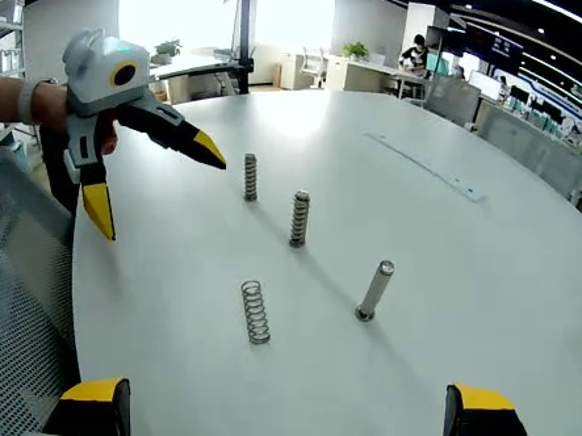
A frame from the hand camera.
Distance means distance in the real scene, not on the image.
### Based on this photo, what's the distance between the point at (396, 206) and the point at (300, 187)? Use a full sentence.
As the crow flies, the point at (396, 206) to the point at (300, 187) is 13.3 cm.

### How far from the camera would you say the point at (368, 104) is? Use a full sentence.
The range from the camera to the point at (368, 104) is 87.6 cm.

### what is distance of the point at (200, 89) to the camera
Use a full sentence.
Measured from the camera, the point at (200, 89) is 279.1 cm away.

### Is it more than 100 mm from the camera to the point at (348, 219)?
yes

